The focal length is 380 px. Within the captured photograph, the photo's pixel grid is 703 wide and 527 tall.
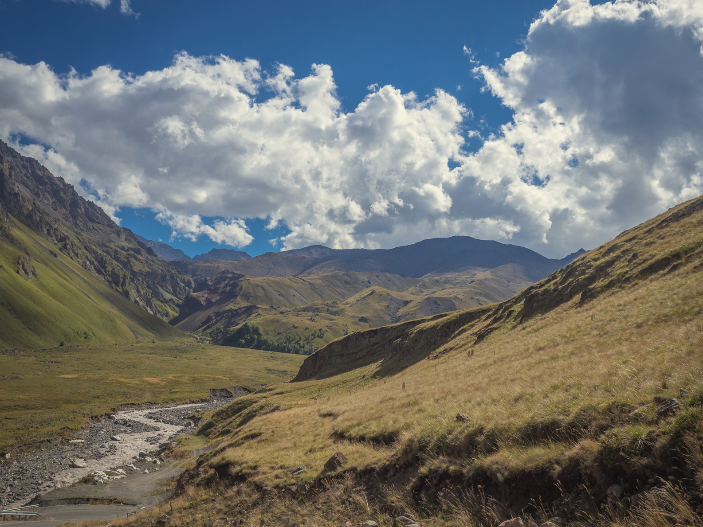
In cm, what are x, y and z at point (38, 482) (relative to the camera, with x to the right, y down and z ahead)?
(-4049, 2846, 5065)

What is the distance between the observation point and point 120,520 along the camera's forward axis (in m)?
27.4

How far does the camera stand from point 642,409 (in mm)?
10912

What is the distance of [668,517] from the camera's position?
7831mm

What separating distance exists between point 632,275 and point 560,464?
33.7 metres

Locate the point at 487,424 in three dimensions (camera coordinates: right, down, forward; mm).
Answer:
(5234, 6171, 14676)

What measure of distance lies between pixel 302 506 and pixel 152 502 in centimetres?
3133

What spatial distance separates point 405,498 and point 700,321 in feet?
55.9

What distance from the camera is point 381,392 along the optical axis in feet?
127

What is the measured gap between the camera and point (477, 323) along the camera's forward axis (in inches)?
2440

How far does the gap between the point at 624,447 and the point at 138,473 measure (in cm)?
6278

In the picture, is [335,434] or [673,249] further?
[673,249]

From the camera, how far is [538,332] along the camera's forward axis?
36623 mm

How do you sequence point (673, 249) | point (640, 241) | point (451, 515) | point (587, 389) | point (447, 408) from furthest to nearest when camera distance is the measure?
point (640, 241)
point (673, 249)
point (447, 408)
point (587, 389)
point (451, 515)

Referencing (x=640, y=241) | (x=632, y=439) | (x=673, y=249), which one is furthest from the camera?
(x=640, y=241)

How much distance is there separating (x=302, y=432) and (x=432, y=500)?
19.5m

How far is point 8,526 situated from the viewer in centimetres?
3048

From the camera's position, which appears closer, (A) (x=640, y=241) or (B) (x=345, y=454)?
(B) (x=345, y=454)

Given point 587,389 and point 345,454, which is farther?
point 345,454

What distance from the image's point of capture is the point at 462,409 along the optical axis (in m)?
18.5

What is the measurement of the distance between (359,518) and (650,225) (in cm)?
5169

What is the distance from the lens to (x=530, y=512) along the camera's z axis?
10477 millimetres

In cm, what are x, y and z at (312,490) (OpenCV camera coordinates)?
(-184, 1086, 1848)
